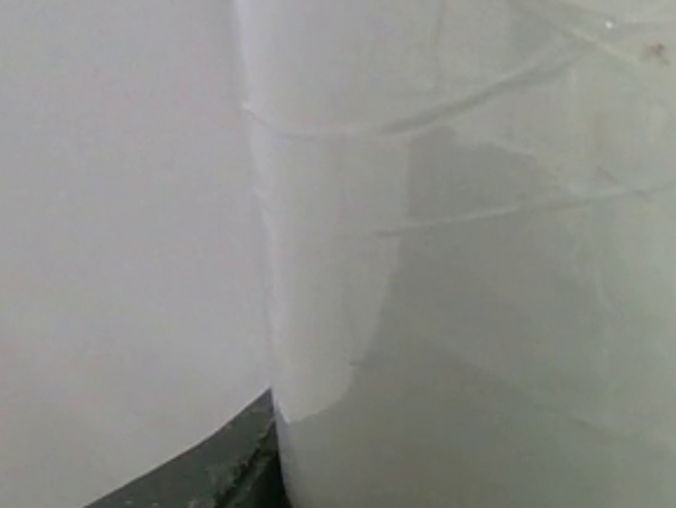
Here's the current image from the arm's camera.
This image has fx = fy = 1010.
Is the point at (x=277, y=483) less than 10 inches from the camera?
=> Yes.
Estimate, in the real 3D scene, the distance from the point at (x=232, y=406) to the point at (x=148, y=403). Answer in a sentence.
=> My estimate is 3.6 inches.
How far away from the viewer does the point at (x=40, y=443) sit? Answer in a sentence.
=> The point at (x=40, y=443) sits about 32.0 inches away.
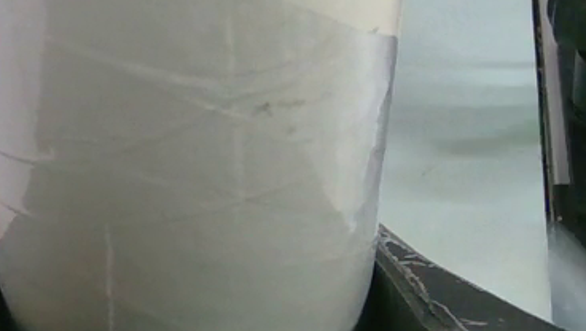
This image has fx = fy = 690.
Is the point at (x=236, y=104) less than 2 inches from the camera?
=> No.
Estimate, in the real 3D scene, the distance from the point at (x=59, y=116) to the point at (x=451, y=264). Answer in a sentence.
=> My estimate is 16.9 inches.
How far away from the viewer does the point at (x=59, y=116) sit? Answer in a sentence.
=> The point at (x=59, y=116) sits about 2.7 inches away.
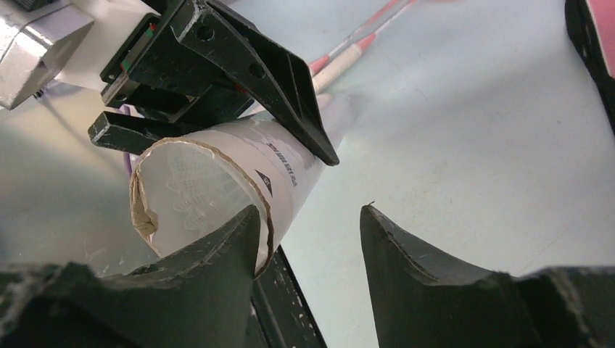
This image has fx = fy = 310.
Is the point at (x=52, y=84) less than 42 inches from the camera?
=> Yes.
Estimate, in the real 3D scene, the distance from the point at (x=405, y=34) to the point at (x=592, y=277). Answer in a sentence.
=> My estimate is 23.7 inches.
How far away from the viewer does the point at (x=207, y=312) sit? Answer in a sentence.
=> The point at (x=207, y=312) sits about 3.0 inches away.
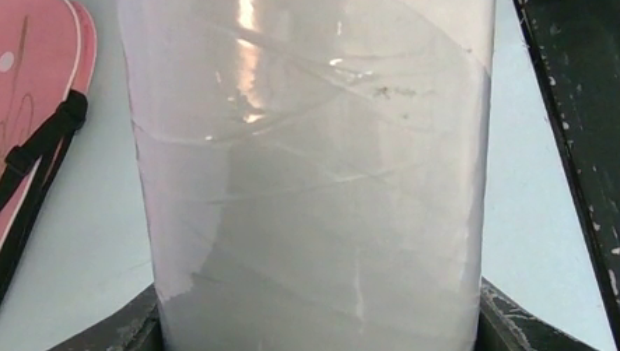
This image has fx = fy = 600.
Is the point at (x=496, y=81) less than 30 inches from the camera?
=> Yes.
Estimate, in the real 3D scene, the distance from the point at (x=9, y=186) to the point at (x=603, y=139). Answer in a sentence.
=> My estimate is 18.9 inches.
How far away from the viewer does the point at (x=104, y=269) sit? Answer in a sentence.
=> The point at (x=104, y=269) sits about 19.0 inches away.
